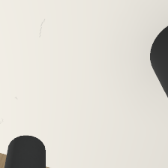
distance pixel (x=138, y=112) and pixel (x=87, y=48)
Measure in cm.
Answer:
approx 5.9 centimeters
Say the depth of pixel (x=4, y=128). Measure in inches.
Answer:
Pixel (x=4, y=128) sits about 10.0 inches away.
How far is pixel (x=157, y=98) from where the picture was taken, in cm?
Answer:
Pixel (x=157, y=98) sits about 25.1 centimeters away.
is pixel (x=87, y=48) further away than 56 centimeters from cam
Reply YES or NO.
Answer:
NO
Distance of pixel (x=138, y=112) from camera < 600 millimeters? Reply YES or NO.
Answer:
YES
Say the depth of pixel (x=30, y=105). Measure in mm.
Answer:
About 247 millimeters.
